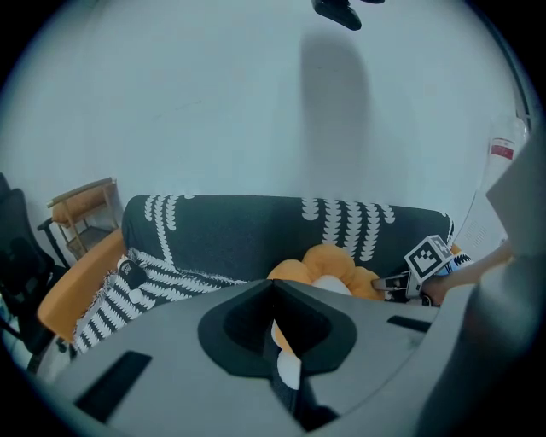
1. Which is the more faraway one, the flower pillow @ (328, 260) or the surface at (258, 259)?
the surface at (258, 259)
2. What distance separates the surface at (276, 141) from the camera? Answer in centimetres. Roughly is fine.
approx. 32 cm
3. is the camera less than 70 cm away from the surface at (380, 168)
yes
